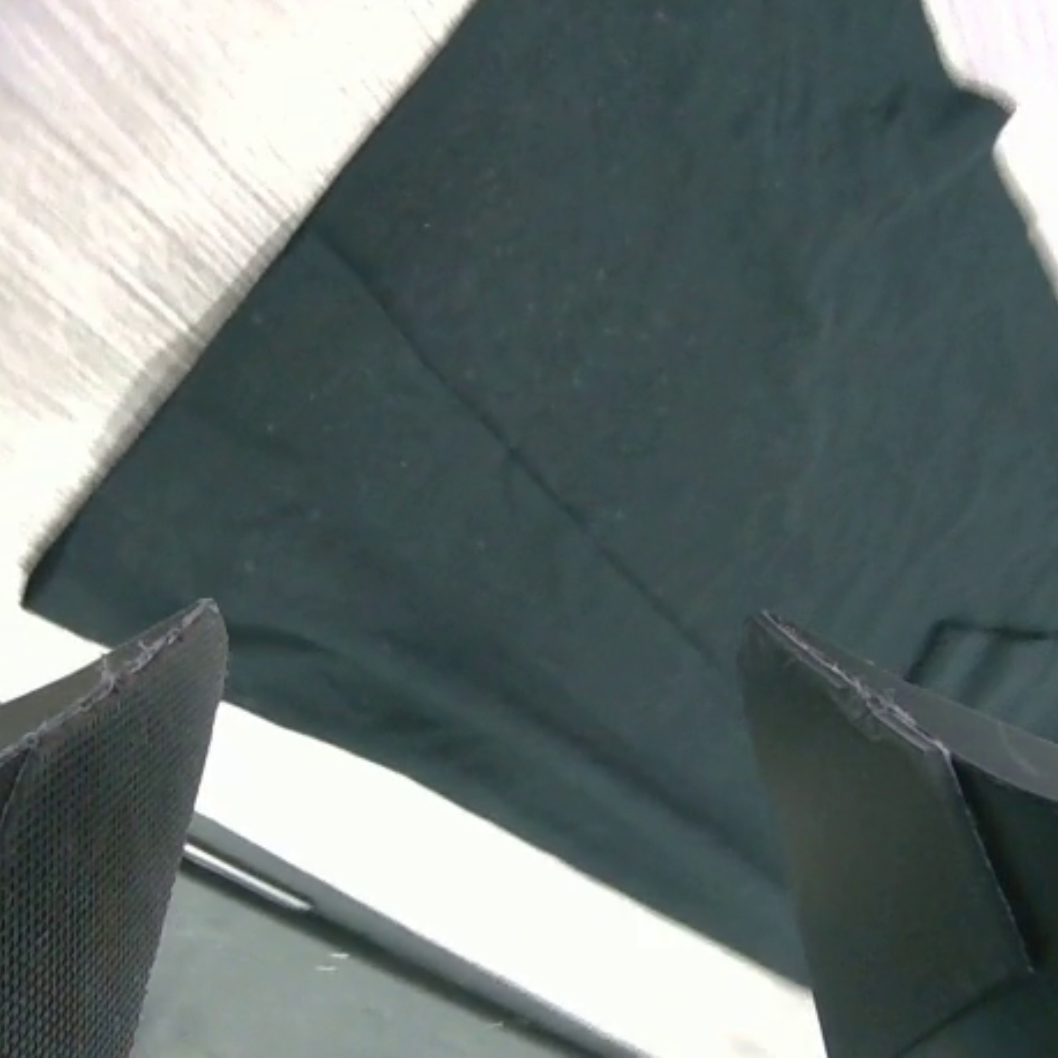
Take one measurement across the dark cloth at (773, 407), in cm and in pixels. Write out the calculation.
Real size ≈ 36.4 cm
Edges: (467, 805), (999, 116)
Size in the image = √((999 − 467)² + (805 − 116)²) = 870 px
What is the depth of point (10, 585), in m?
0.258
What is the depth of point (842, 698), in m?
0.105
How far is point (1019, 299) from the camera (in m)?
0.429
